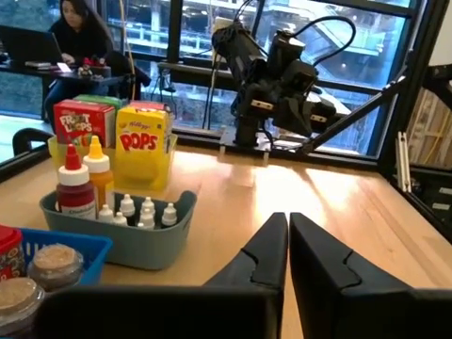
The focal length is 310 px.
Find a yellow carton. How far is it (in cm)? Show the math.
Position in the image: (143, 141)
Endpoints: (142, 189), (146, 108)
Size in pixels = sqrt((146 - 142)^2 + (189 - 108)^2) = 81 px
Real size: about 13.2 cm
Distance from the camera = focal length * real size / size in pixels = 310 * 13.2 / 81 = 50.5 cm
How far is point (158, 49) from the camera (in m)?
3.164
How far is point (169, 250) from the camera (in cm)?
33.3
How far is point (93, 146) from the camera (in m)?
0.345
